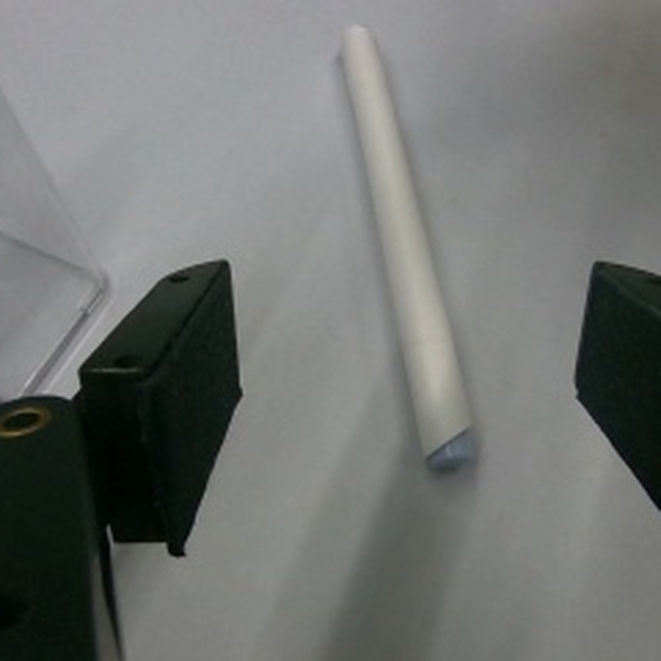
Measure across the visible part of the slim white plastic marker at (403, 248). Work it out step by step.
True size ≈ 1.3 cm
Edges: (380, 253), (428, 243)
Size in the image = √((428 - 380)² + (253 - 243)²) = 49 px
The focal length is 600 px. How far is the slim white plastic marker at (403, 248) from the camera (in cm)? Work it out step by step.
Distance = focal length × true size / size in the image = 600 × 1.3 / 49 = 15.9 cm
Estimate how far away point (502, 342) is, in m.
0.159
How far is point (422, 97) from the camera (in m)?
0.201
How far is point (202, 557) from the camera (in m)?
0.130
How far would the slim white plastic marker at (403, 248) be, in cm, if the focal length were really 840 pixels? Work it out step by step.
Distance = focal length × true size / size in the image = 840 × 1.3 / 49 = 22.3 cm
